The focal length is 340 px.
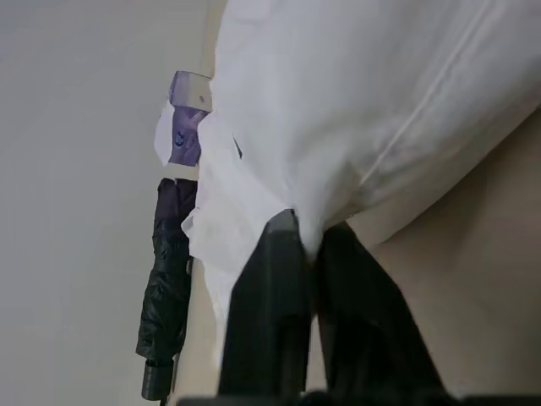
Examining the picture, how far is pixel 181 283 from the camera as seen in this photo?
1.708ft

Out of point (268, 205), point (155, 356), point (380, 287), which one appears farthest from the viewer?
point (155, 356)

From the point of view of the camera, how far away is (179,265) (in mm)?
515

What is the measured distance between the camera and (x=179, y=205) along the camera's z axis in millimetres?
496

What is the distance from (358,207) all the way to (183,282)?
49.2 centimetres

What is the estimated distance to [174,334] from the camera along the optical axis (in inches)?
20.84

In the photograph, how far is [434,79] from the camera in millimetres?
63

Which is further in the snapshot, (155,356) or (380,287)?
(155,356)

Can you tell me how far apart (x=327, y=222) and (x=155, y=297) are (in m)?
0.502

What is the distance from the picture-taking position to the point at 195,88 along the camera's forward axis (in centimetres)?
43.3

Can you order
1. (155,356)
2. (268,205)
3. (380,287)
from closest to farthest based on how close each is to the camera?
(380,287) < (268,205) < (155,356)

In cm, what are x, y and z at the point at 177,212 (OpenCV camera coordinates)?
(-13.6, 1.4, 49.6)

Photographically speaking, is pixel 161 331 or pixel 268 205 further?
pixel 161 331

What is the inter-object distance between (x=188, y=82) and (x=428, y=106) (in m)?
0.419

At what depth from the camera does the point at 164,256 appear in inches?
20.13

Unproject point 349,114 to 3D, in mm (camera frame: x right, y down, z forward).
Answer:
(16, -17, 66)

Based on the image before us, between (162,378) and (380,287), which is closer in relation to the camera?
(380,287)

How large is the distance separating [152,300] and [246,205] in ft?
1.418

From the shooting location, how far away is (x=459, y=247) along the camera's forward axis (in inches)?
4.04

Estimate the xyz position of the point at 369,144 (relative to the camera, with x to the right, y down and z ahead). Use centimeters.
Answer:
(1.9, -1.1, 6.5)

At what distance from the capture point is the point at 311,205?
0.068m

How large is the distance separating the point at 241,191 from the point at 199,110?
0.962 ft

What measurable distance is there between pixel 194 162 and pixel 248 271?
0.424 m
